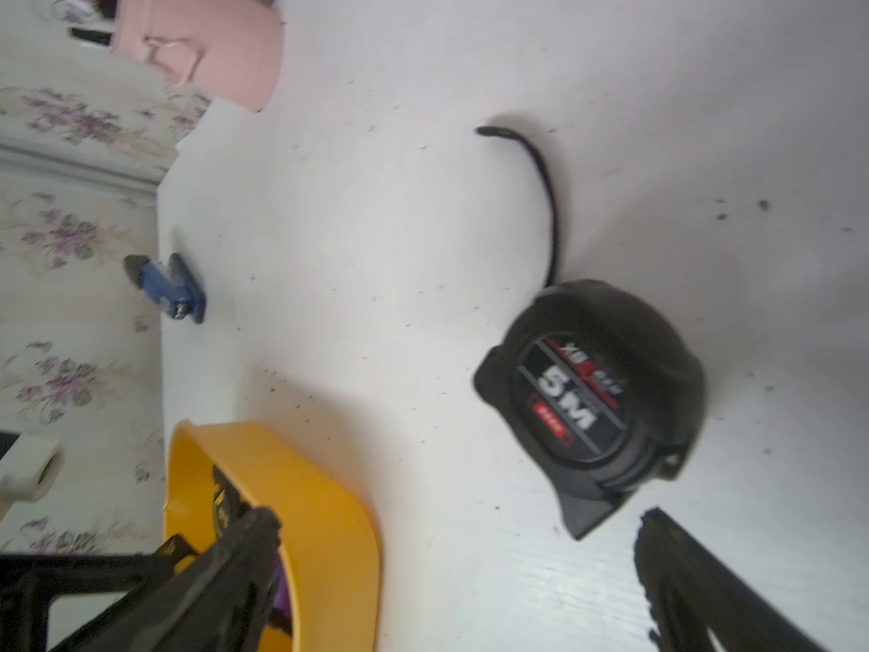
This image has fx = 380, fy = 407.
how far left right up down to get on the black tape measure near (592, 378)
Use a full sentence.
To face the black tape measure near (592, 378) head-on, the hand should translate 45 mm to the right and 17 mm up.
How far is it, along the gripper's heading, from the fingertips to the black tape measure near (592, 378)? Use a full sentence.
Counting only the direction the gripper points, the black tape measure near (592, 378) is ahead of the jaw tips by 37 mm.
